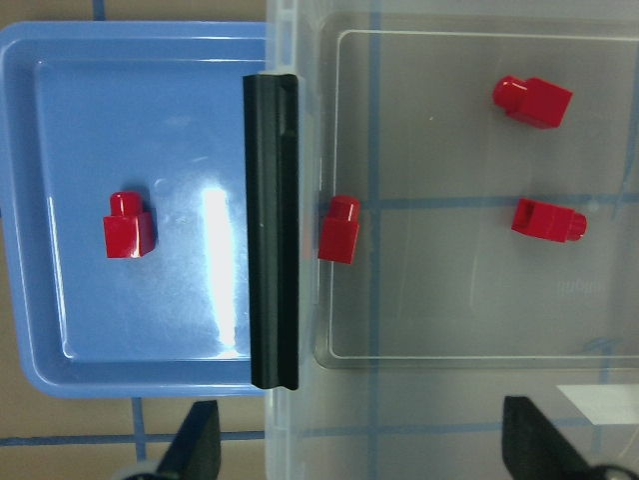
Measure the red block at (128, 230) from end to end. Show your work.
True size ≈ 5.8 cm
Opposite edges: (125, 191), (131, 257)
Size in pixels = √((131 − 125)² + (257 − 191)²) = 66 px
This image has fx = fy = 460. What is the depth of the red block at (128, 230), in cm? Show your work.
Distance = focal length × true size / size in pixels = 460 × 5.8 / 66 = 40.4 cm
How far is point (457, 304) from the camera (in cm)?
45.1
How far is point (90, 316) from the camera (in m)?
0.445
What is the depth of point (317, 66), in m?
0.405
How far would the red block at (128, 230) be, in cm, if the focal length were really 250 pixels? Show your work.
Distance = focal length × true size / size in pixels = 250 × 5.8 / 66 = 22.0 cm
